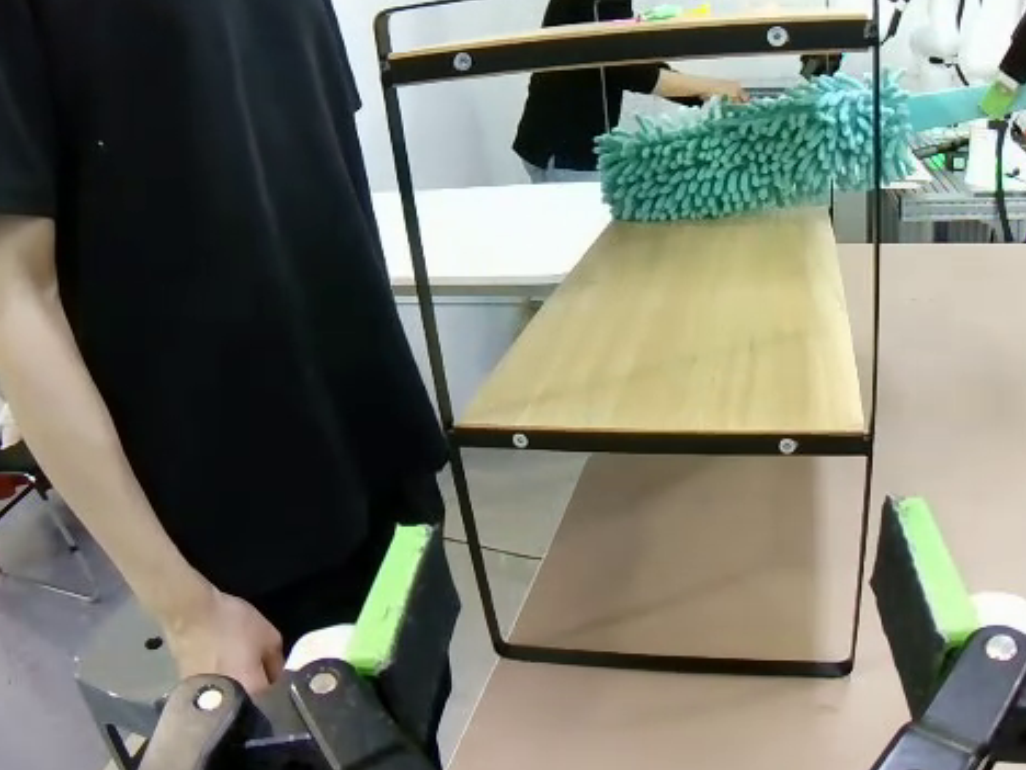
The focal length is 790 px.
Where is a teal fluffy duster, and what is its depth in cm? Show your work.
Location: (724, 159)
Opposite edges: (745, 105), (769, 208)
Apparent size = √((769 - 745)² + (208 - 105)²) = 106 px
Actual size ≈ 9.1 cm
Distance = focal length · actual size / apparent size = 790 · 9.1 / 106 = 67.8 cm
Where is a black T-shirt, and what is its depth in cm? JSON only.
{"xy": [130, 77], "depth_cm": 40.9}
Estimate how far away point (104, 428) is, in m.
0.41
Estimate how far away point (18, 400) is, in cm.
37.0
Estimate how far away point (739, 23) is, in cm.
28.5
